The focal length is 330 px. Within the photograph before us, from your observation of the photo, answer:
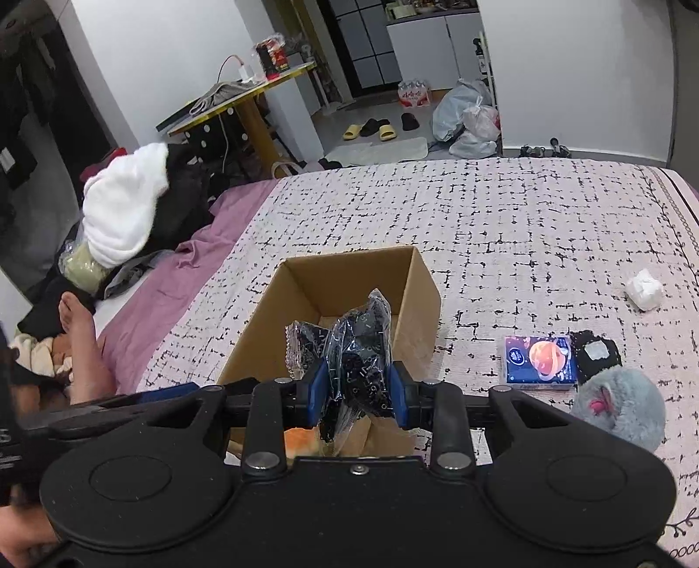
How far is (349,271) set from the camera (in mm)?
329

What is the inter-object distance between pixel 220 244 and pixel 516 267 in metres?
0.587

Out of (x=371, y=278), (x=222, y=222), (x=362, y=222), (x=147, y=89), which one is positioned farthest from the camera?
(x=147, y=89)

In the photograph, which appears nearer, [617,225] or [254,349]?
[254,349]

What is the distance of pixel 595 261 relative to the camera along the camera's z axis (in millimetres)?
343

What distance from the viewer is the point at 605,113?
39.13 inches

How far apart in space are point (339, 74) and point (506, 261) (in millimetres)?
3291

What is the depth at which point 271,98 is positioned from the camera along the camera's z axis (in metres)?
1.542

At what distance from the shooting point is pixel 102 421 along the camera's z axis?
104 millimetres

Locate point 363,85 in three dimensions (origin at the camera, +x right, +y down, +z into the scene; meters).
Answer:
(0.046, -2.135, 2.951)

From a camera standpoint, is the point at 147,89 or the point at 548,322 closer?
the point at 548,322

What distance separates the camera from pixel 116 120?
1.201 m

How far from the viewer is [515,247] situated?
0.400m

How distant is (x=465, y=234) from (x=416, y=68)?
2.486 metres

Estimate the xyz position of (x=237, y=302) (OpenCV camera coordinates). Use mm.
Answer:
(-186, 21, 471)

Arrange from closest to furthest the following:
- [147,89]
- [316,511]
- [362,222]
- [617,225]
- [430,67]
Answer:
1. [316,511]
2. [617,225]
3. [362,222]
4. [147,89]
5. [430,67]

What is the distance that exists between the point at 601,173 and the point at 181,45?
2053 millimetres

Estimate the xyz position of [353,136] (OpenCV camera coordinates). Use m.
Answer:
(-0.039, -1.067, 2.108)

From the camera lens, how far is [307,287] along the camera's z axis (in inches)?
14.56

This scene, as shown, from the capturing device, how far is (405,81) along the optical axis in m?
2.314

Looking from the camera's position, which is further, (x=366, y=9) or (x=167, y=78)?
(x=366, y=9)

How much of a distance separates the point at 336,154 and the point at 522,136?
1.165m

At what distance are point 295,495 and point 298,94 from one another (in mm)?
2083
